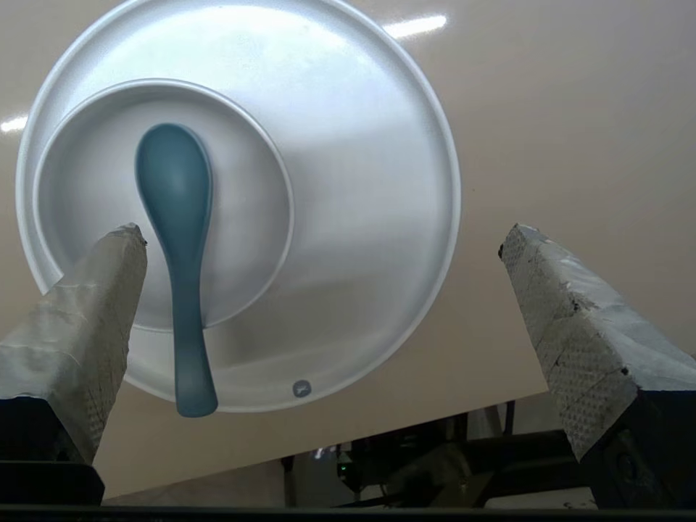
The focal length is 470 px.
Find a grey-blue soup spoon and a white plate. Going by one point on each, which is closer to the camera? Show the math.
Grey-blue soup spoon: at (178, 238), depth ≈ 24.9 cm
White plate: at (370, 182), depth ≈ 28.0 cm
Compare the depths: 24.9 < 28.0
Closer: grey-blue soup spoon
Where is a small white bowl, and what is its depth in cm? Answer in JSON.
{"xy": [241, 217], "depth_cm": 27.5}
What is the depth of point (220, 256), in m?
0.281
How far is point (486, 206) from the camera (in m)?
0.295
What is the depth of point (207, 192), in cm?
25.4
